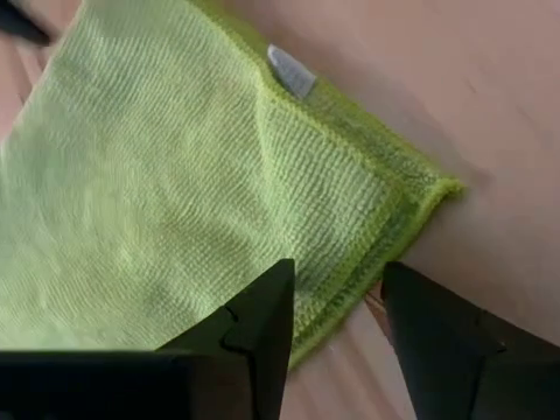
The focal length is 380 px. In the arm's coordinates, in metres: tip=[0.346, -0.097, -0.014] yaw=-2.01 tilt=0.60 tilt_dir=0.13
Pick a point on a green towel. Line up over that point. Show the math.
Green towel: pixel (170, 200)
Spot straight below the gripper: (348, 279)
Offset right in the image ≈ -0.062 m
Offset up in the image ≈ 0.027 m
Image right, in the arm's axes = (cos(yaw), sin(yaw)) = (cos(-2.01), sin(-2.01)) = (-0.425, -0.905)
Image up, in the arm's axes = (-sin(yaw), cos(yaw)) = (0.905, -0.425)
Move = offset right × image right + offset up × image up = -0.062 × (-0.425, -0.905) + 0.027 × (0.905, -0.425) = (0.051, 0.045) m
Target = tip + move = (0.346, -0.097) + (0.051, 0.045) = (0.397, -0.052) m
Length of the move = √(0.051² + 0.045²) = 0.068 m
Lined up already (within 0.02 m)? 0.068 ≥ 0.02, so no
